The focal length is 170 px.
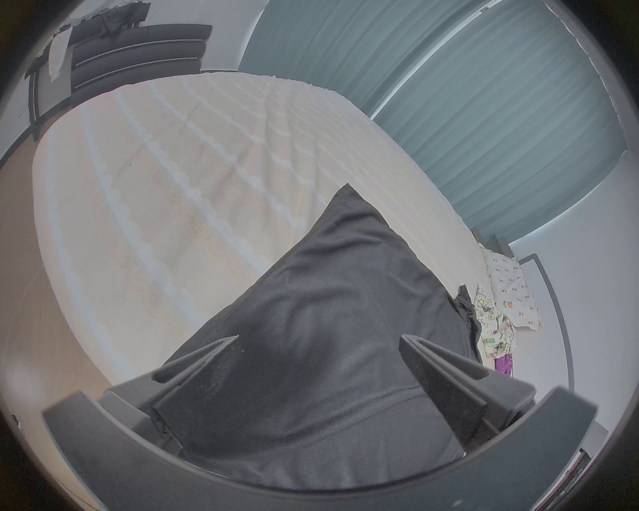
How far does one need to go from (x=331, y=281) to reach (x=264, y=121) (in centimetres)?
34.3

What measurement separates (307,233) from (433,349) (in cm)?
18.4

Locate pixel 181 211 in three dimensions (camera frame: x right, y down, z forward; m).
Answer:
(-0.142, -0.046, 0.147)

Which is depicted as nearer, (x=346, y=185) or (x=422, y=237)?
(x=346, y=185)

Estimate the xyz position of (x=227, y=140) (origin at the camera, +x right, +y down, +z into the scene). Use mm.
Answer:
(-143, -180, 221)

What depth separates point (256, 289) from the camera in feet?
0.49

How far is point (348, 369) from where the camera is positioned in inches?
6.43

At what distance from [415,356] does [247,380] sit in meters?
0.12

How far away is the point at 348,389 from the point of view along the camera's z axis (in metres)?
0.15

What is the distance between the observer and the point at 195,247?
14.3cm

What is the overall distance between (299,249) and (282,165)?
0.520 ft

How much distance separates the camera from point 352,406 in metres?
0.14

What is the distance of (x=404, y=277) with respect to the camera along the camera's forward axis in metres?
0.29

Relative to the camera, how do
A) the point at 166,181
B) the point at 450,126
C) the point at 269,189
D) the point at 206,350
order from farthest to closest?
the point at 450,126
the point at 269,189
the point at 166,181
the point at 206,350

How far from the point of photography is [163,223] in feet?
0.43

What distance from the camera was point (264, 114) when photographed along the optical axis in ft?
0.99

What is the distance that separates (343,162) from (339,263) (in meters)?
0.27

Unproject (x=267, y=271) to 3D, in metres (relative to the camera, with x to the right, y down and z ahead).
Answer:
(-0.052, 0.016, 0.169)

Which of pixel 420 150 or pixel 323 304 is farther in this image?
pixel 420 150

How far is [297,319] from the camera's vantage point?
0.16 m

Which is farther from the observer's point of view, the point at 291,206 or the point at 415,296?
the point at 415,296

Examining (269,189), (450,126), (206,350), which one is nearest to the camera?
(206,350)

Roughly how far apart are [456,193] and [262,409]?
1835mm
